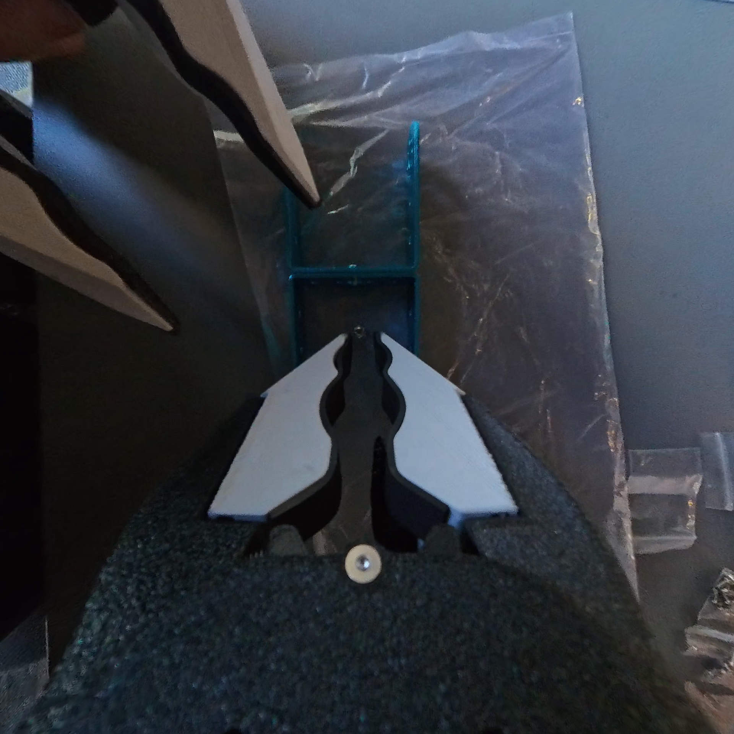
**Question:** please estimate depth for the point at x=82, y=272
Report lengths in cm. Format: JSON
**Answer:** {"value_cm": 9.0}

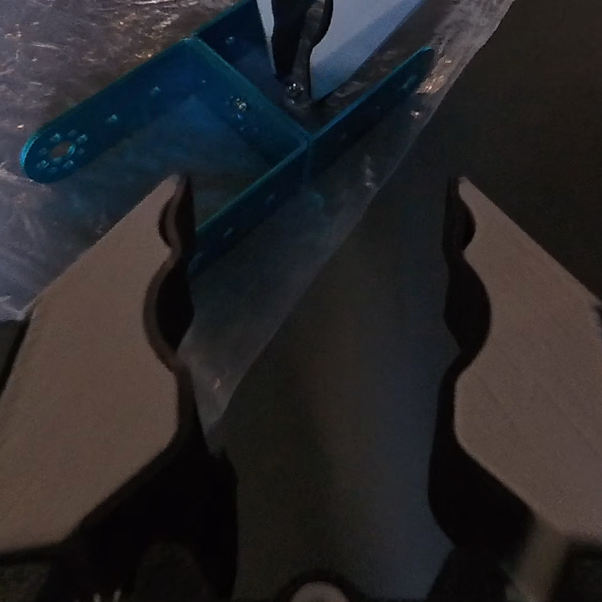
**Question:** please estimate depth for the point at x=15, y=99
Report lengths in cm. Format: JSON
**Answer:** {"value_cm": 19.8}

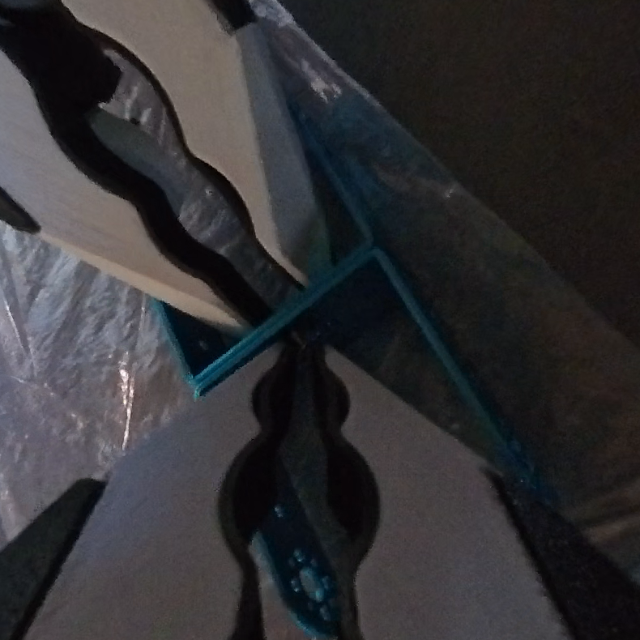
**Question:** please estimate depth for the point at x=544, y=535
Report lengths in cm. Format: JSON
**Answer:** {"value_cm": 8.3}

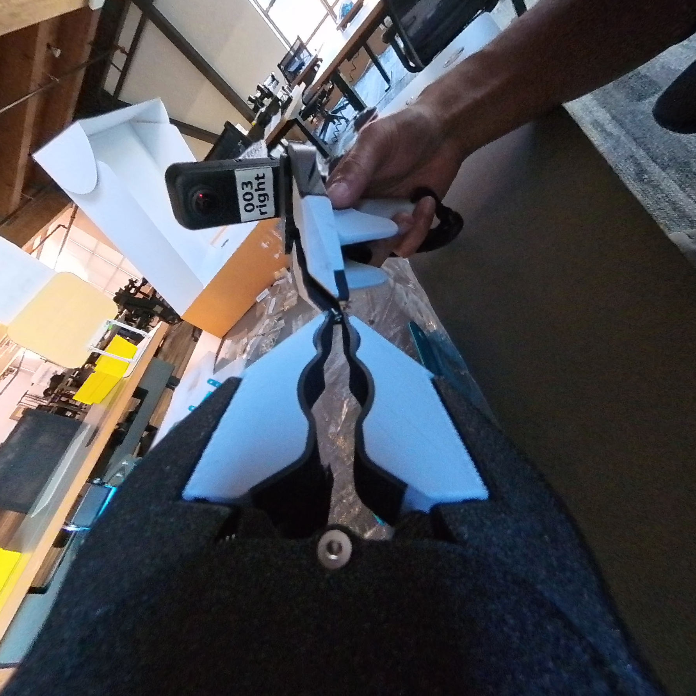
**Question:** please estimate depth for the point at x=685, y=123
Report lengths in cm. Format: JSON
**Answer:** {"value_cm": 29.7}

